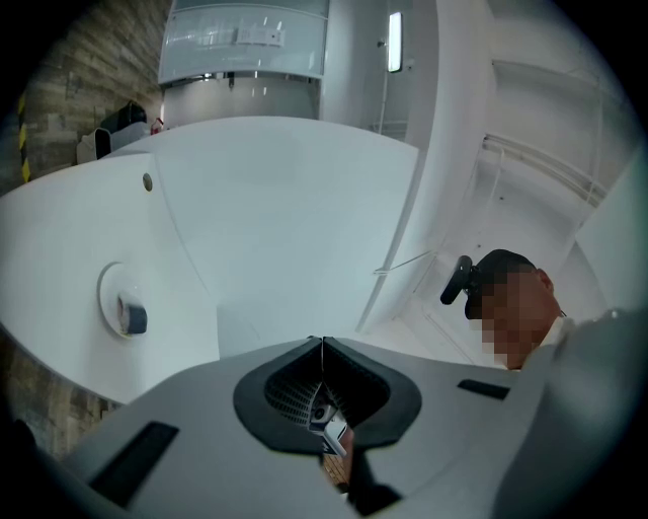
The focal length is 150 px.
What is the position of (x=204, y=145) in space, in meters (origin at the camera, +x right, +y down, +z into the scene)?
(-0.439, -0.417, 0.394)

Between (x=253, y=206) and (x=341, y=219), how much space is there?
0.49 m

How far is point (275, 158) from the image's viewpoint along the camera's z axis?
54.8 centimetres

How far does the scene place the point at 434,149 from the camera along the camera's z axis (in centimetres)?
82.1

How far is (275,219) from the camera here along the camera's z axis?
70.3 cm

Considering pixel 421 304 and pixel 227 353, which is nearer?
pixel 227 353

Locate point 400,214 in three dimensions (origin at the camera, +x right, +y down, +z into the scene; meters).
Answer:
(0.604, -0.360, 1.117)

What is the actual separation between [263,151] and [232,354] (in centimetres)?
157.0

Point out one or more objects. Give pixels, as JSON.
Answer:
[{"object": "plate", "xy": [109, 289]}]

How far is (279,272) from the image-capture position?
2.936 feet

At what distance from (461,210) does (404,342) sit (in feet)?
7.13

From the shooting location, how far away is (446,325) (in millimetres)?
1847

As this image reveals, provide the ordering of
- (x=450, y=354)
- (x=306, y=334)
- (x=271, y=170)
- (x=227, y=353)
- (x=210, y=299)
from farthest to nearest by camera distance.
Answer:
(x=450, y=354) → (x=306, y=334) → (x=227, y=353) → (x=210, y=299) → (x=271, y=170)

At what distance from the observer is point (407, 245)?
1349 mm

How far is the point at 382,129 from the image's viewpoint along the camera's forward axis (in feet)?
6.11

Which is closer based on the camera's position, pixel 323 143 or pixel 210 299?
pixel 323 143

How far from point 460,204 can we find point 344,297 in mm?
1818

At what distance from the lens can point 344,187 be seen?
77.1 centimetres
